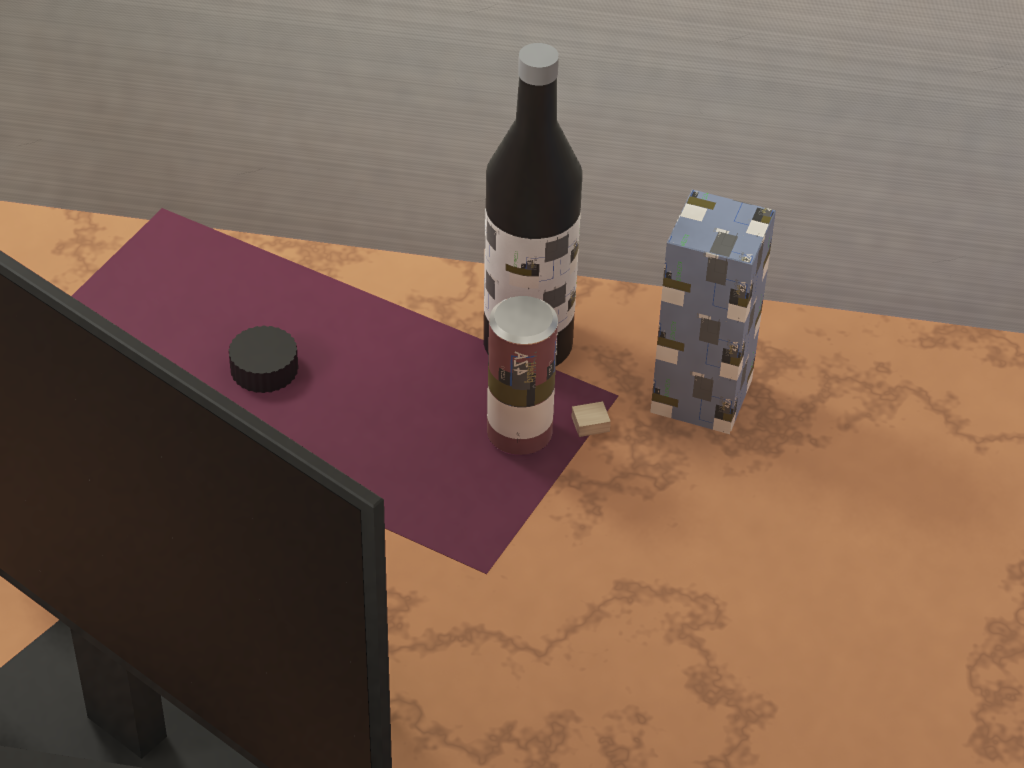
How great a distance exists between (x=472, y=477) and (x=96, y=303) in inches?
14.87

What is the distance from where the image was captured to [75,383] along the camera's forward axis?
1.275m

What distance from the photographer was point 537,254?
1.760m

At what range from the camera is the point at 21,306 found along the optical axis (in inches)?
49.79

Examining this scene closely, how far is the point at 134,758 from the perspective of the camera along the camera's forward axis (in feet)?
5.143

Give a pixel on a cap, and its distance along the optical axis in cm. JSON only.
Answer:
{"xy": [263, 359], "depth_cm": 182.8}

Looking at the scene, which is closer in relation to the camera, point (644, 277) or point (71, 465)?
point (71, 465)

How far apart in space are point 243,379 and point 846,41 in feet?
2.229

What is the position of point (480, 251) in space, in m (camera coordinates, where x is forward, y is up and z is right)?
(2.365, 0.141, -0.034)

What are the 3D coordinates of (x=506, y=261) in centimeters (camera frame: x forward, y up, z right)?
(177.4, 9.8, -0.4)

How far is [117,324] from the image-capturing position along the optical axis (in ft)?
6.186

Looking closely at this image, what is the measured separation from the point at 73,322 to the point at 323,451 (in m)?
0.570

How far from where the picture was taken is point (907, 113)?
7.033 feet

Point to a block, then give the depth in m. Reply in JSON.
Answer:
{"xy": [591, 419], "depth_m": 1.803}

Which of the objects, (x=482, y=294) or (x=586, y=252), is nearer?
(x=482, y=294)

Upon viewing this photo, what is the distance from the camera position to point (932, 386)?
1.856 metres

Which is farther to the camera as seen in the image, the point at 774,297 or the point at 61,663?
the point at 774,297

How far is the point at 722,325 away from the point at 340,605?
0.600 m

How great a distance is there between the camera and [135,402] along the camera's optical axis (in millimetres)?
1239
